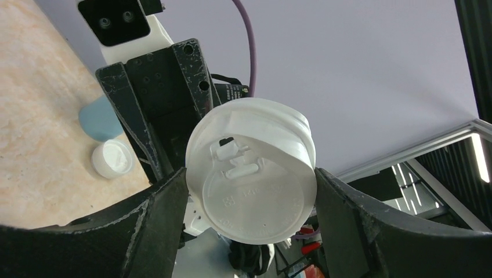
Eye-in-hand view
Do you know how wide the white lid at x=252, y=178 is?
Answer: approx. 2.7 inches
